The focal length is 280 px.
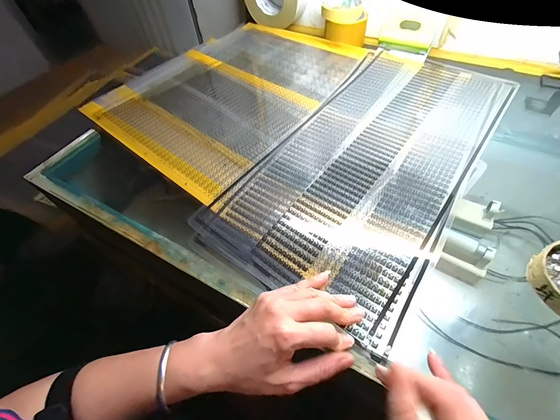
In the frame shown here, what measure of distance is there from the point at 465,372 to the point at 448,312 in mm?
86

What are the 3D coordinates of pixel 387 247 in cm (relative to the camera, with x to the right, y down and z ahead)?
(11.9, 4.1, 30.6)

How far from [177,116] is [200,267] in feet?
0.953

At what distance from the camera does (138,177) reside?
552 mm

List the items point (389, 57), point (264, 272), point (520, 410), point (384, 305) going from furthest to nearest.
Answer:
1. point (389, 57)
2. point (520, 410)
3. point (264, 272)
4. point (384, 305)

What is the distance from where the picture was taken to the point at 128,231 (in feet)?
1.178

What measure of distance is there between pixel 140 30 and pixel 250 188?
1.146 meters

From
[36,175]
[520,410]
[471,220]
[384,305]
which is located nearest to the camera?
[384,305]

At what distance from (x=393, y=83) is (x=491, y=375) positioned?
0.493 m

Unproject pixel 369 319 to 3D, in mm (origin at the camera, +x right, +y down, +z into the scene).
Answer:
(89, 109, 275)

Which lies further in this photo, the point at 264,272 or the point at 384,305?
the point at 264,272

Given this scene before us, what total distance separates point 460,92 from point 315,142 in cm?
28.1

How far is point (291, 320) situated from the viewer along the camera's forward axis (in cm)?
23.4

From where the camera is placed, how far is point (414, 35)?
542 mm

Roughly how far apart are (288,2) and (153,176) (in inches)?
19.11

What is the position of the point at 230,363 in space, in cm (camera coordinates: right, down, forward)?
(-4.2, 13.0, 23.5)

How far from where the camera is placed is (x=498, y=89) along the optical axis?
46.7 cm

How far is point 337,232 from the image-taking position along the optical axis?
32.2cm

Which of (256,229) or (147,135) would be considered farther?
(147,135)

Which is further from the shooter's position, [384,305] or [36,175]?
[36,175]

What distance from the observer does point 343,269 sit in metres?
0.301

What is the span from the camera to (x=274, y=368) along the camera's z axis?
8.84 inches

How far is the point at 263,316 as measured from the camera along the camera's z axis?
0.789 feet
